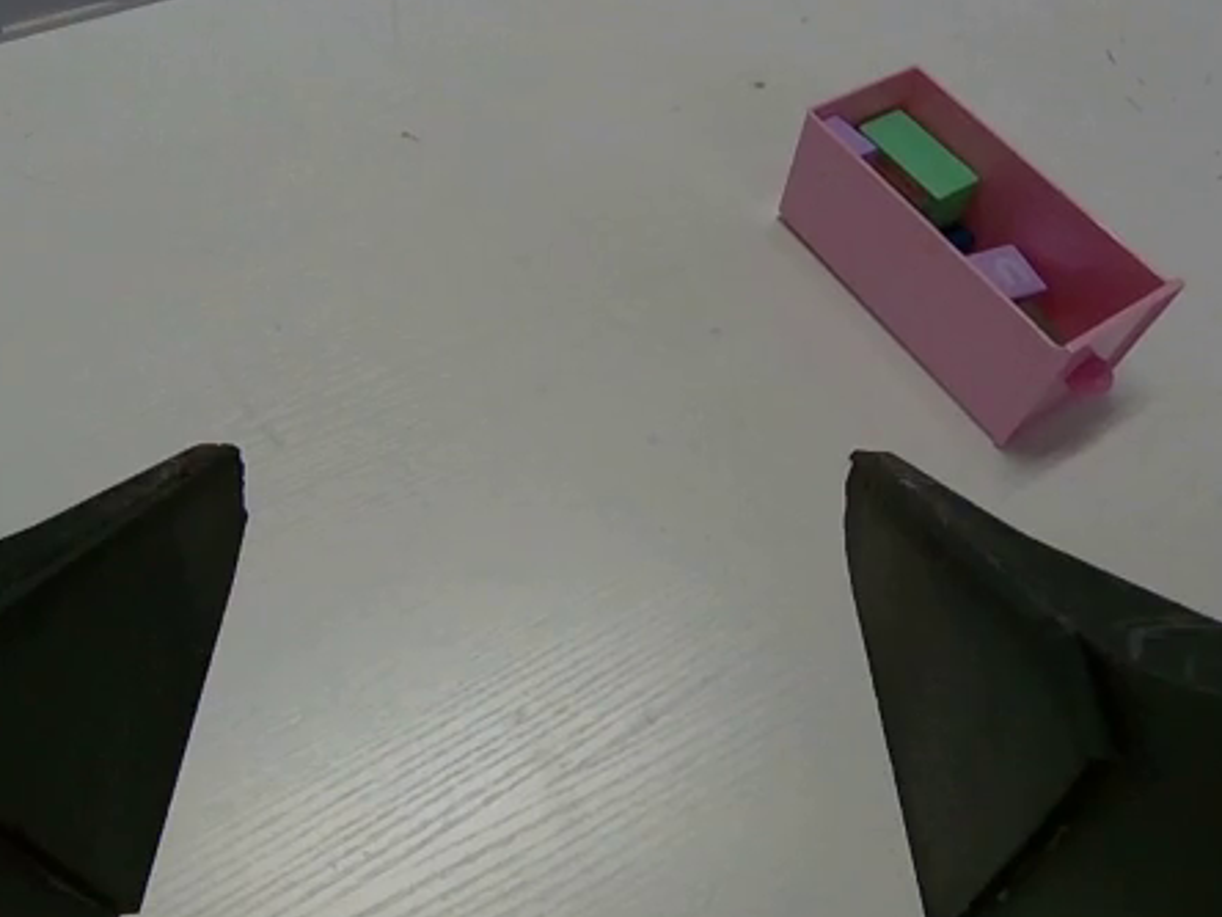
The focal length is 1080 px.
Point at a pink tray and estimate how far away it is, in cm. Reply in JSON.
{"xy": [972, 340], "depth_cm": 47.6}
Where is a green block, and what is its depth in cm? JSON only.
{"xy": [923, 161], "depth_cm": 52.8}
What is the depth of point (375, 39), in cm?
62.7
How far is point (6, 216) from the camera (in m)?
0.526
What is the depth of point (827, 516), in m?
0.462
